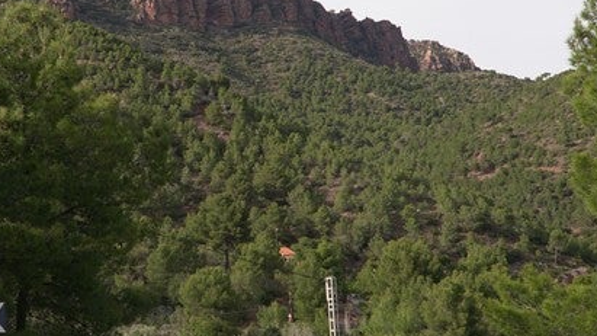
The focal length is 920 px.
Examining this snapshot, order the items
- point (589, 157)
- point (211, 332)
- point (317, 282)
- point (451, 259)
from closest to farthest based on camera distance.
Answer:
1. point (589, 157)
2. point (211, 332)
3. point (317, 282)
4. point (451, 259)

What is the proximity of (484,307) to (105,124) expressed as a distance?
973 centimetres

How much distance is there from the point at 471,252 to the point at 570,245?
13074 millimetres

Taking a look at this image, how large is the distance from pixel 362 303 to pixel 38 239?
51.2m

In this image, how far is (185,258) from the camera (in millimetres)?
70004

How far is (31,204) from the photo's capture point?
63.7 ft

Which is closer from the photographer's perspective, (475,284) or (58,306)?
(58,306)

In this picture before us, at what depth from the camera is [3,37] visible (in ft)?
70.6

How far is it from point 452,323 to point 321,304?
10355mm

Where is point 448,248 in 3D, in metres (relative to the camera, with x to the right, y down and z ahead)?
(12.03, 6.50, 79.71)

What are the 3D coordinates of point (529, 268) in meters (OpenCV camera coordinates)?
(4.43, 1.93, 19.22)

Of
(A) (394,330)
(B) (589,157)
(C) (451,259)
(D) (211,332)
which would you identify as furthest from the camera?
(C) (451,259)

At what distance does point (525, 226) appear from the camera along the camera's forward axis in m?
84.8

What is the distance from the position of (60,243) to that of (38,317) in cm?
323

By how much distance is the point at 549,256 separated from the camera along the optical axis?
263 feet

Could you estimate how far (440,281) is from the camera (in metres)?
63.9

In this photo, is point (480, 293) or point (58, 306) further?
point (480, 293)

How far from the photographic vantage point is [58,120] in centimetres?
2125

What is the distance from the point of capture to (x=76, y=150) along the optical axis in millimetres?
21519

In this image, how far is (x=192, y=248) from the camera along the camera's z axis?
7192 centimetres

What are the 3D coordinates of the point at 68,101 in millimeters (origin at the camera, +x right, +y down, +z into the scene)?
(-5513, -1590, 21512)

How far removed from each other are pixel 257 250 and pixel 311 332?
2658 centimetres
